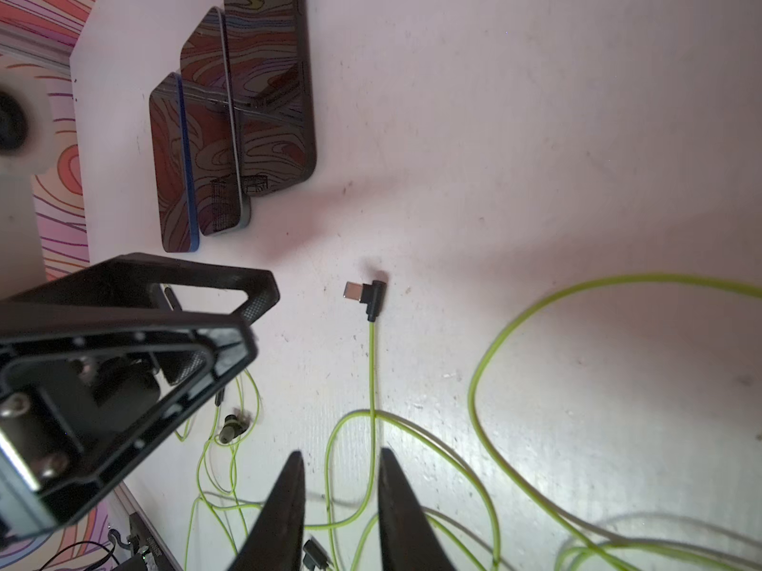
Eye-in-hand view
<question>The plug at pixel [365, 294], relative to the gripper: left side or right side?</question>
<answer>Right, as far as I can tell.</answer>
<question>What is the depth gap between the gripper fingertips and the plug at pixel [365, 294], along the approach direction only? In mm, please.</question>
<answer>Around 87 millimeters to go.</answer>
